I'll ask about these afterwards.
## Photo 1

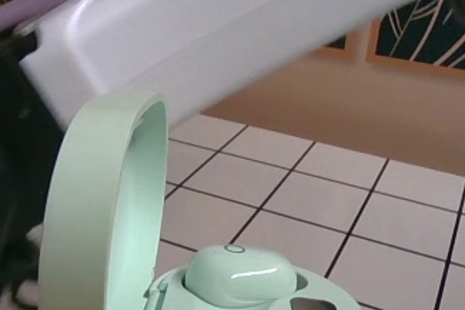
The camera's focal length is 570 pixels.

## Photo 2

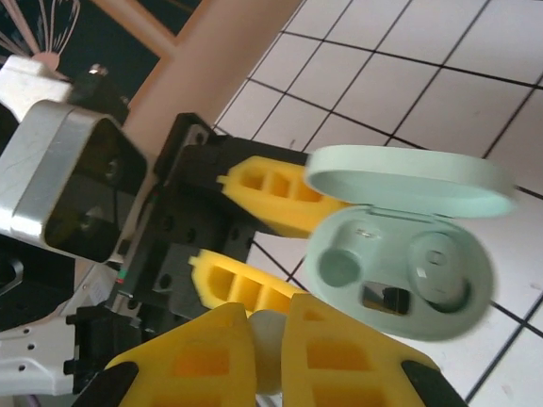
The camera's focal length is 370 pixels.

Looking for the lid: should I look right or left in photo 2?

right

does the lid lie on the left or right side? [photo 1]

left

